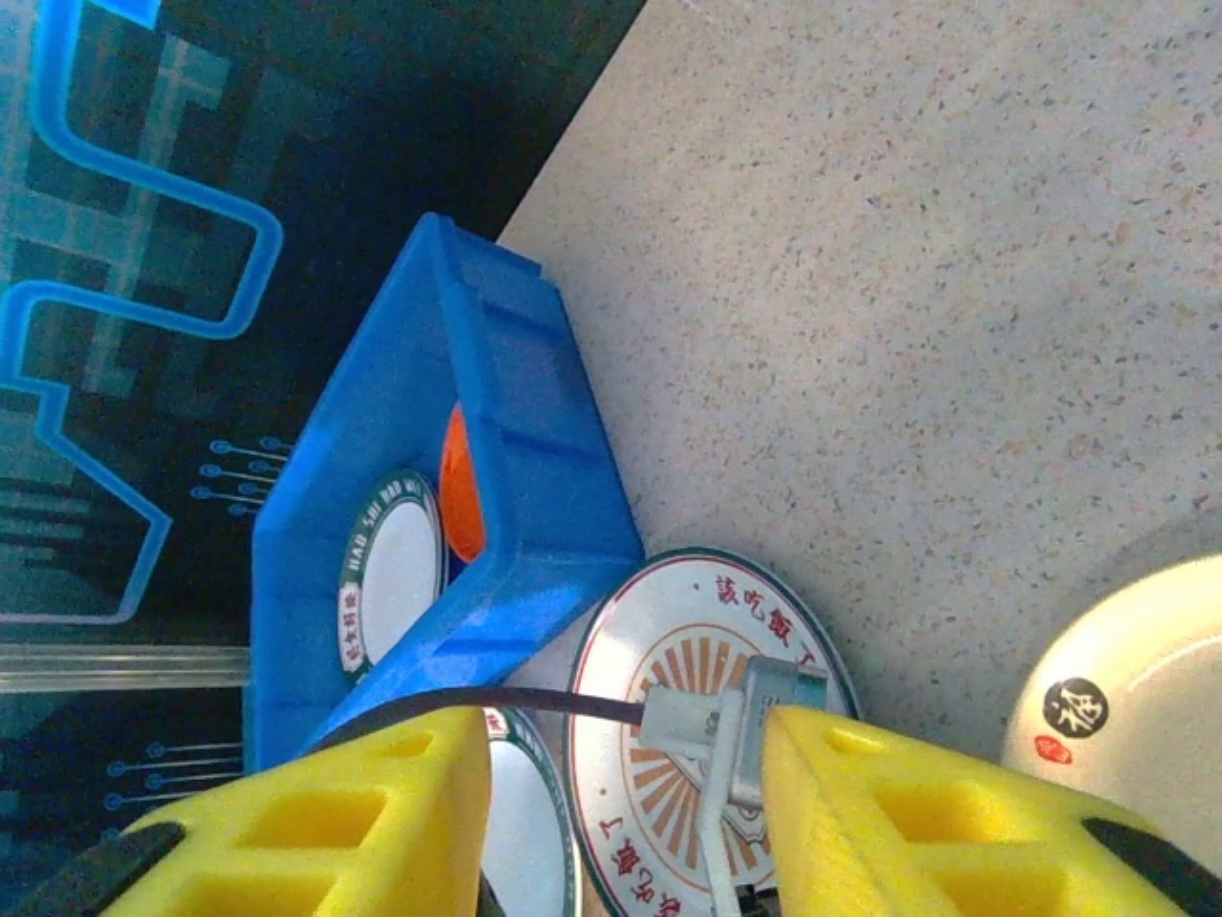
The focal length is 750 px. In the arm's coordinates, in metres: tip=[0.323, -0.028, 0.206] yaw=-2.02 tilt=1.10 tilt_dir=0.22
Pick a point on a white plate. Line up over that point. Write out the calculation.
White plate: pixel (1117, 715)
Where the gripper would land: (1149, 717)
Offset right in the image ≈ -0.007 m
Offset up in the image ≈ 0.001 m
Image right, in the arm's axes = (cos(yaw), sin(yaw)) = (cos(-2.02), sin(-2.02)) = (-0.434, -0.901)
Image up, in the arm's axes = (-sin(yaw), cos(yaw)) = (0.901, -0.434)
Move = offset right × image right + offset up × image up = -0.007 × (-0.434, -0.901) + 0.001 × (0.901, -0.434) = (0.004, 0.006) m
New position = tip + move = (0.323, -0.028) + (0.004, 0.006) = (0.327, -0.022) m
Length of the move = √(0.004² + 0.006²) = 0.007 m
Lined up already (within 0.02 m)? 0.007 < 0.02, so yes
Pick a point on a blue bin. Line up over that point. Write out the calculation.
Blue bin: pixel (464, 325)
Where the gripper would land: (1149, 717)
Offset right in the image ≈ -0.235 m
Offset up in the image ≈ 0.192 m
Image right, in the arm's axes = (cos(yaw), sin(yaw)) = (cos(-2.02), sin(-2.02)) = (-0.434, -0.901)
Image up, in the arm's axes = (-sin(yaw), cos(yaw)) = (0.901, -0.434)
Move = offset right × image right + offset up × image up = -0.235 × (-0.434, -0.901) + 0.192 × (0.901, -0.434) = (0.275, 0.128) m
New position = tip + move = (0.323, -0.028) + (0.275, 0.128) = (0.598, 0.100) m
Length of the move = √(0.275² + 0.128²) = 0.303 m
Lined up already (within 0.02 m)? 0.303 ≥ 0.02, so no
